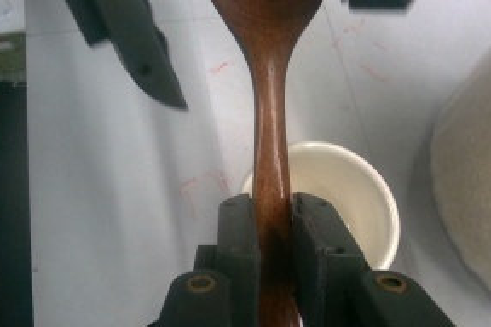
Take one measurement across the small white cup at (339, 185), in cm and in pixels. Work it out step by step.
Real size: about 5.5 cm
Edge pixels: (295, 143), (398, 242)
Size in the image = sqrt((398 - 295)^2 + (242 - 143)^2) = 143 px
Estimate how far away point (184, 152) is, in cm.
21.8
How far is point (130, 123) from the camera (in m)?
0.220
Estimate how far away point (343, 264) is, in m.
0.072
